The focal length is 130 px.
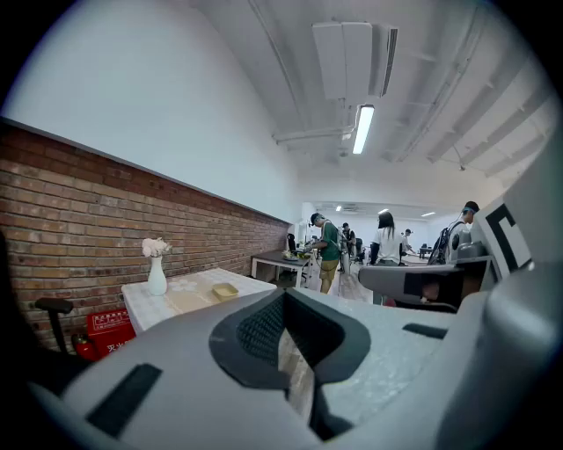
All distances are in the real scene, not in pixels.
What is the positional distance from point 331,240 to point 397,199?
9.181ft

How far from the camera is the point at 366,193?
3.301 metres

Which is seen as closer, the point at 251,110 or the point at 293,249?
the point at 251,110

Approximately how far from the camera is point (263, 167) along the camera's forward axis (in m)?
1.910

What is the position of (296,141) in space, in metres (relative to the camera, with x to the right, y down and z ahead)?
(0.265, -1.516, 2.198)

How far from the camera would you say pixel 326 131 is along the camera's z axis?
1.816 meters

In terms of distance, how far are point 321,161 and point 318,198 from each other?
1083 millimetres

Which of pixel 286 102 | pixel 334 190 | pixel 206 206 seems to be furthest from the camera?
pixel 334 190

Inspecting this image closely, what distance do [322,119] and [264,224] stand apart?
7.339ft

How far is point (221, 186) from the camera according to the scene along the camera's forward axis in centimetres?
119.2

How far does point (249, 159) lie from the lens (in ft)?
5.134

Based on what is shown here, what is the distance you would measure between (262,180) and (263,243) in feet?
3.714

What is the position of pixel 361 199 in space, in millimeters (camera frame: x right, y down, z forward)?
(2178, -688, 3346)

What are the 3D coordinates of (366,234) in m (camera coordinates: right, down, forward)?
(3.786, 0.469, 5.423)

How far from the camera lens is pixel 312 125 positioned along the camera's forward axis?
7.239ft

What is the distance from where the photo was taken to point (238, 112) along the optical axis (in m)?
1.228

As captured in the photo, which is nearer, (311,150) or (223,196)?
(223,196)

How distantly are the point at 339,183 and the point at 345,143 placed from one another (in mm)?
1197

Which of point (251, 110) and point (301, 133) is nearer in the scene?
point (251, 110)

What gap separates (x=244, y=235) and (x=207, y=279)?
984mm

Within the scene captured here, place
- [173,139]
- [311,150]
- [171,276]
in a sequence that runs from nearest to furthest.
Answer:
1. [173,139]
2. [171,276]
3. [311,150]

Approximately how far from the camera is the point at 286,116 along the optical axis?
201.4 cm

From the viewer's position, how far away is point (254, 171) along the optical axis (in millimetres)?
1707
